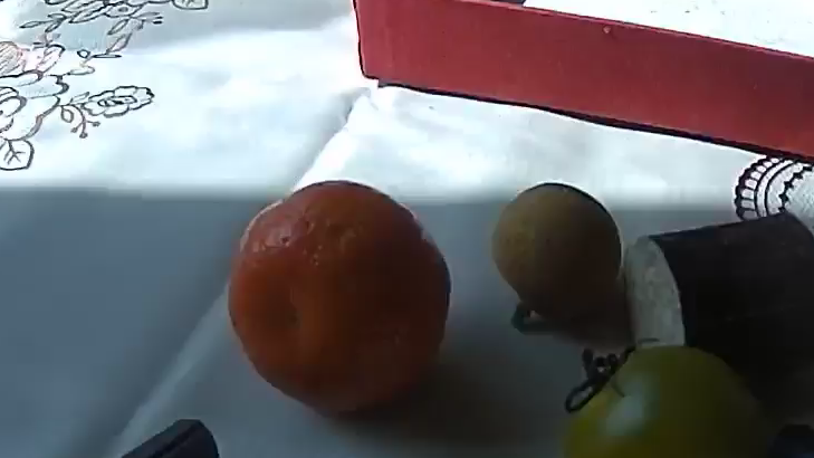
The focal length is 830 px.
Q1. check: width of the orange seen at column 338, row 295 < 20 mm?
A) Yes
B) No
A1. B)

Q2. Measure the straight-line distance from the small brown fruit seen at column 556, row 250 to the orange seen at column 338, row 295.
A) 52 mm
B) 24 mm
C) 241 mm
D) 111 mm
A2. A)

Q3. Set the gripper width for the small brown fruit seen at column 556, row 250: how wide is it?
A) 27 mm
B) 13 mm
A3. A)

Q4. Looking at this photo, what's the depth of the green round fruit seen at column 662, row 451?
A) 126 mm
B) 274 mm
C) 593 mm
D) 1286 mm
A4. A)

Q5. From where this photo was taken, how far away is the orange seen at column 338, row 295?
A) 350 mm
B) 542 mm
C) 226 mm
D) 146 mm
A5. D)

